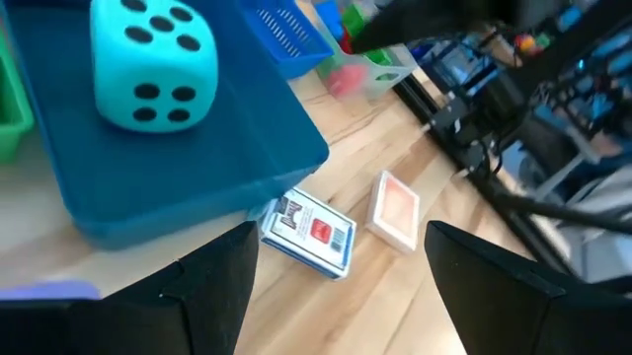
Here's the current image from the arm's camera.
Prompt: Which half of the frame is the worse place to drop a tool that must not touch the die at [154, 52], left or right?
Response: left

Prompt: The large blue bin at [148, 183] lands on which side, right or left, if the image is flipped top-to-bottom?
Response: left

